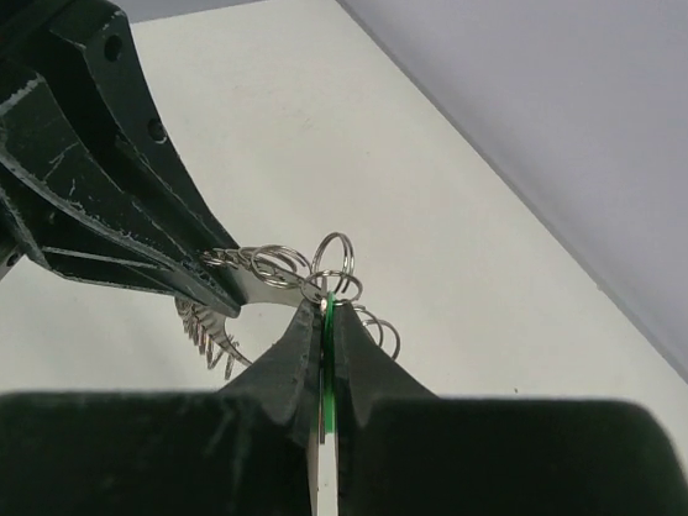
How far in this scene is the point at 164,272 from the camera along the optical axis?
0.617ft

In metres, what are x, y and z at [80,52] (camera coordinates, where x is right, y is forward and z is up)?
(-0.075, 0.134, 0.059)

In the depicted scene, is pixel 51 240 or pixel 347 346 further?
pixel 51 240

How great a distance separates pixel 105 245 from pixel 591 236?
0.698 metres

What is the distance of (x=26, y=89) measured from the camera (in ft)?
0.394

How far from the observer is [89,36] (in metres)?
0.134

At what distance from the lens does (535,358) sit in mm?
606

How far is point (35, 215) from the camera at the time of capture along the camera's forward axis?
0.162 metres

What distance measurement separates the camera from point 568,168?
69.4 centimetres

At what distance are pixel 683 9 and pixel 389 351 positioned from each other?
49.1 cm

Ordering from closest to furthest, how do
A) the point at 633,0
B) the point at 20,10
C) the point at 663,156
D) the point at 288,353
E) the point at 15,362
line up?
the point at 288,353, the point at 20,10, the point at 15,362, the point at 633,0, the point at 663,156

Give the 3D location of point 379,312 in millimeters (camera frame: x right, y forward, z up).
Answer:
(42, 573, -65)

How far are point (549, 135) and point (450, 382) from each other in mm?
390

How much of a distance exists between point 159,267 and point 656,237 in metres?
0.668

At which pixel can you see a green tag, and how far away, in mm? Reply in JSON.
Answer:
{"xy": [326, 321], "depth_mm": 122}

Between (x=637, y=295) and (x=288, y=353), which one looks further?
(x=637, y=295)

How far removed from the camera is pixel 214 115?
0.650m

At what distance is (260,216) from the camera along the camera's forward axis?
1.938 ft
